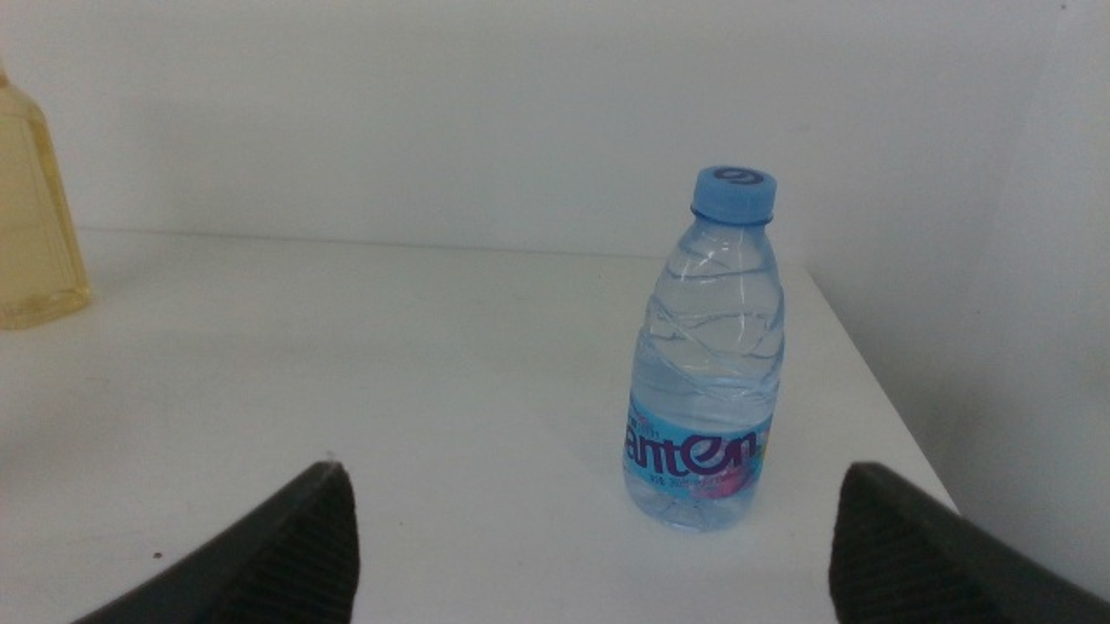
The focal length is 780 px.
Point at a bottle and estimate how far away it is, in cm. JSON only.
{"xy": [706, 363], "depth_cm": 33.1}
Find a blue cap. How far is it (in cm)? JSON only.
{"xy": [734, 191], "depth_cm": 30.5}
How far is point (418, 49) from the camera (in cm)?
58.6
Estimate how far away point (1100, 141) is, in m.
0.518
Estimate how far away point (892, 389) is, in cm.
73.3
